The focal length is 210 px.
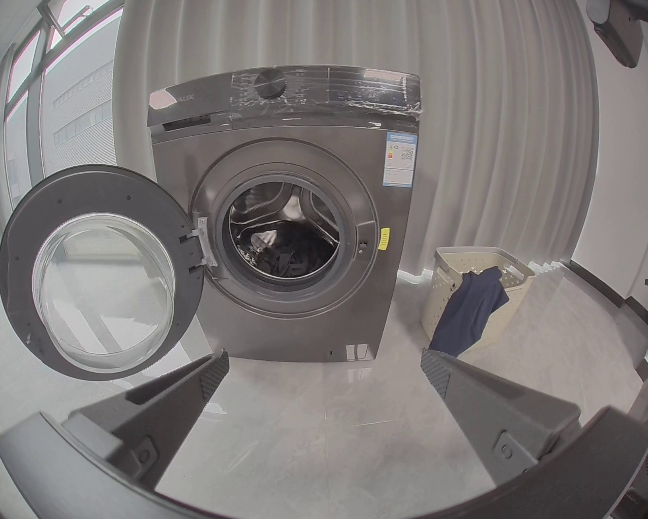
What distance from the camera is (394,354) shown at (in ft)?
2.412

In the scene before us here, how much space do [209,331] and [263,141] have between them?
0.605 meters

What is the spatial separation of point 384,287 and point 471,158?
0.897 metres

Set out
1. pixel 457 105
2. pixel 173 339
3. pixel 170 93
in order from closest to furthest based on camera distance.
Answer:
1. pixel 170 93
2. pixel 173 339
3. pixel 457 105

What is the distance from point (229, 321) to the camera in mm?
594

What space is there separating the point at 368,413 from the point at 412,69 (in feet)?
4.493

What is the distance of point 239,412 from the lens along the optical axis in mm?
522

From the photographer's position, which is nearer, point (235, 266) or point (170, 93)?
point (170, 93)

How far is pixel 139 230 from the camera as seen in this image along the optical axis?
31.1 cm

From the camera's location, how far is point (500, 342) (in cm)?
72.2

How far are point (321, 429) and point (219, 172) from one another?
2.371 feet

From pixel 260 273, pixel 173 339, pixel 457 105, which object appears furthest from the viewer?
pixel 457 105

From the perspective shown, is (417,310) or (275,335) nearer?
(275,335)

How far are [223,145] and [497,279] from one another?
795 mm

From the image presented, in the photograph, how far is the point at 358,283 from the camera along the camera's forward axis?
1.753 feet

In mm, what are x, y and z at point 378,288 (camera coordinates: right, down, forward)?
(144, 78, 541)

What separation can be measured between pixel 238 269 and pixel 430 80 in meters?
1.176

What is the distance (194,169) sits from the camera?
38.3 cm

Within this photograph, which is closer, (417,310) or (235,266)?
(235,266)

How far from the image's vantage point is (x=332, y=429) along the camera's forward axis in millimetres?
498

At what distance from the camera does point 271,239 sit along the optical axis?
79.1 centimetres

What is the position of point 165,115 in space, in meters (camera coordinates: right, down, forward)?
(-0.339, -0.305, 0.310)

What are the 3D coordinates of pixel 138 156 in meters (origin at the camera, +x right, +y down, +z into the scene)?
(-0.934, -0.512, 0.739)
